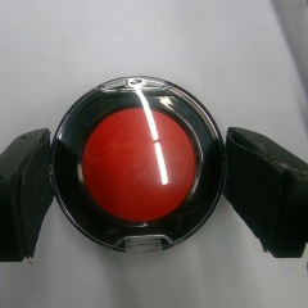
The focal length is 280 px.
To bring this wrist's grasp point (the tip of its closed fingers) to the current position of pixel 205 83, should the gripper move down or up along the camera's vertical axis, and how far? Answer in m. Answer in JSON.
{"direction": "up", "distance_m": 0.035}

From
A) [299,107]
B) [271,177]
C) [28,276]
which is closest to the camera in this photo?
[271,177]

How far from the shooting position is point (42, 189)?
0.078 m

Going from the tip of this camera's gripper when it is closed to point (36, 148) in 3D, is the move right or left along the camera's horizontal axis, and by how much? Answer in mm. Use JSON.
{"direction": "left", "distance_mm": 26}

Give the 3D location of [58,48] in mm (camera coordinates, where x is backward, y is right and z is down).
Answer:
(-110, -39, -43)

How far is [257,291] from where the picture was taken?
10.9 centimetres

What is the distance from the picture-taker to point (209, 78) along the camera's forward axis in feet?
0.382

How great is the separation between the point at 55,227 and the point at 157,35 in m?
0.087

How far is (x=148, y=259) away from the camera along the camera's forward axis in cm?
10.5

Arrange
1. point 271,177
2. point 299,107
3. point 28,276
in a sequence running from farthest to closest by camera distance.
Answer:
1. point 299,107
2. point 28,276
3. point 271,177

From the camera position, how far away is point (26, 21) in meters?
0.109

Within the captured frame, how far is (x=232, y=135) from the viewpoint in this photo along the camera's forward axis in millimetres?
90

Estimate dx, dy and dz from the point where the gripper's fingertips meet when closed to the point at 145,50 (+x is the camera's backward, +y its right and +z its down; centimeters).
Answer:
(-0.2, 0.2, -4.9)

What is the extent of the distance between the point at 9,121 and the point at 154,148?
0.061m

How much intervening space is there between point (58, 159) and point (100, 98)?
0.079ft

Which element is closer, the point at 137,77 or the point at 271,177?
the point at 271,177

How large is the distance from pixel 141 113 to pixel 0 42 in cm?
7.0

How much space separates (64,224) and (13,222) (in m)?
0.045

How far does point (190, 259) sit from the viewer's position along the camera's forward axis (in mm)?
107

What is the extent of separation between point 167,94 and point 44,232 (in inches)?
2.66

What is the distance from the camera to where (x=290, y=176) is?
6.8 cm

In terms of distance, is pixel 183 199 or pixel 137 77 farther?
pixel 137 77

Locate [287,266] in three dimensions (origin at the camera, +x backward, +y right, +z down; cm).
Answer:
(-11.2, 5.0, 4.2)

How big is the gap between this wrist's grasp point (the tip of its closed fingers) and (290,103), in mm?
67

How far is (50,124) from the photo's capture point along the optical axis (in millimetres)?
106

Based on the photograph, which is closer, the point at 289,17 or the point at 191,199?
the point at 191,199

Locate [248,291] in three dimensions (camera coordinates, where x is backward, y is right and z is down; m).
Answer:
(-0.109, 0.035, 0.051)
